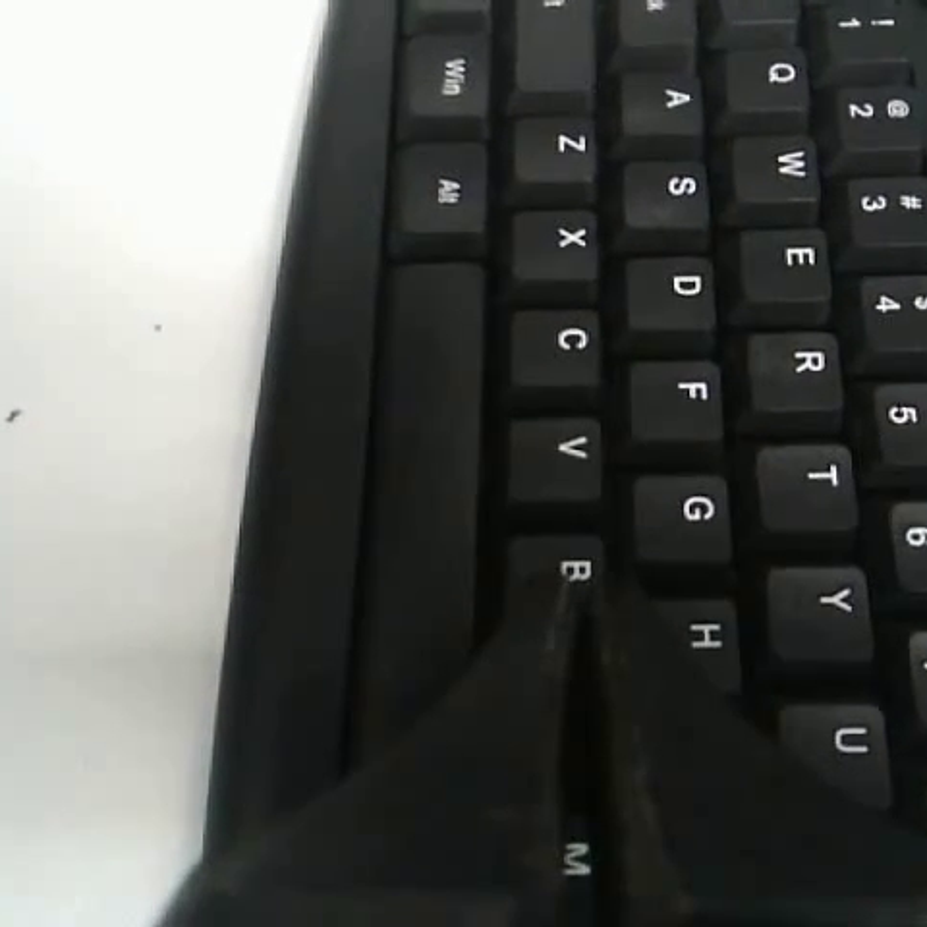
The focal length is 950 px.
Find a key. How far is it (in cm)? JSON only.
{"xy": [443, 101], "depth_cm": 17.1}
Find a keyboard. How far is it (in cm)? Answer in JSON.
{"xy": [721, 304], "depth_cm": 15.8}
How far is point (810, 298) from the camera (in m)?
0.155
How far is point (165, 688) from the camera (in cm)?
15.3
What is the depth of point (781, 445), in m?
0.147
